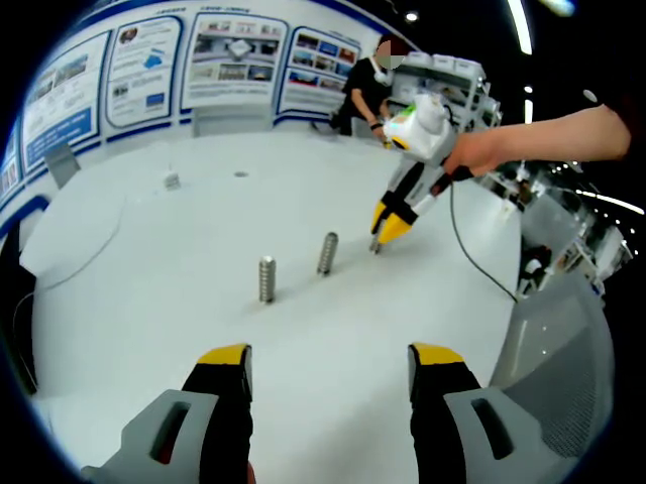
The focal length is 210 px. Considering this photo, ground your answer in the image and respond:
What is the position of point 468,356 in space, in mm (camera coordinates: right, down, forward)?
(170, 132, 190)

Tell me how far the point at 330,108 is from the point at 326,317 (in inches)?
104.89

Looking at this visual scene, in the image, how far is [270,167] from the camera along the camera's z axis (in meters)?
0.522

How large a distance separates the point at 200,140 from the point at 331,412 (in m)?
0.974

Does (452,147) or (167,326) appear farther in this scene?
(452,147)

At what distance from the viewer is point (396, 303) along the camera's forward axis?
0.245 m

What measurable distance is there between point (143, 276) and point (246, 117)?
0.966 metres

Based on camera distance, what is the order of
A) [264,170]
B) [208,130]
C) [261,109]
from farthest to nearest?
1. [261,109]
2. [208,130]
3. [264,170]

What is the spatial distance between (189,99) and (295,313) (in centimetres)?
209.6

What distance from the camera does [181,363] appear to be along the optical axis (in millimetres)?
135

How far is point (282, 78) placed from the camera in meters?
1.650

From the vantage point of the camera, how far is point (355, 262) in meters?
0.290

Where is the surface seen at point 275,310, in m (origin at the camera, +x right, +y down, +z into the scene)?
(-0.052, 0.064, 0.206)

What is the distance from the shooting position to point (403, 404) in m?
0.144

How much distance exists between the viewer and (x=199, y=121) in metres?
0.724

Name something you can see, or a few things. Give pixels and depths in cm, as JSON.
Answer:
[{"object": "person", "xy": [363, 85], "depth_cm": 109.0}]

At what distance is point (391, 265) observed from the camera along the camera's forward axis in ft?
0.982

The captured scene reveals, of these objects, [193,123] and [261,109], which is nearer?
[193,123]
